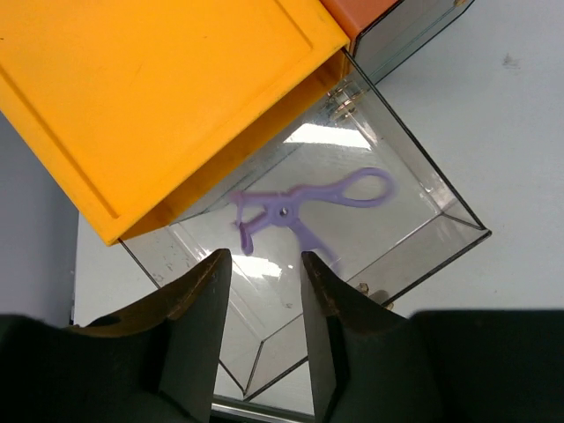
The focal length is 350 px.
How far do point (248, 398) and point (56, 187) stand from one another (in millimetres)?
392

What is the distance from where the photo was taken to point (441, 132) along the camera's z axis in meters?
0.371

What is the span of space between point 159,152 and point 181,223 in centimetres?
26.1

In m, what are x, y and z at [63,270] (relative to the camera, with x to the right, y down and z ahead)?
(-0.291, 0.073, 0.461)

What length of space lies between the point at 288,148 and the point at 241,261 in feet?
0.477

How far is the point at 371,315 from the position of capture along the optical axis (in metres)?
0.078

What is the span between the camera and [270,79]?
0.163 m

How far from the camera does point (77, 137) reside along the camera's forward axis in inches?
7.11

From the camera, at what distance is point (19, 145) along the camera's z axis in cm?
37.9

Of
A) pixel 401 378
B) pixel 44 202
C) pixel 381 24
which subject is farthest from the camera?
pixel 44 202

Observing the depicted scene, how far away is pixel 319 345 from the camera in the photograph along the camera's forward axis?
0.082 metres

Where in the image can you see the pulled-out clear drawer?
(392, 242)

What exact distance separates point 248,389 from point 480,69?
14.94 inches

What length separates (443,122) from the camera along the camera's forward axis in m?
0.370

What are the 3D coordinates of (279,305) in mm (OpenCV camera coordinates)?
(1, 108, 421)

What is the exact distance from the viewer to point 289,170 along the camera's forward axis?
15.84 inches

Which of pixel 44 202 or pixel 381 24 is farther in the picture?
pixel 44 202

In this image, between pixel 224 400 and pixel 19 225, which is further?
pixel 224 400
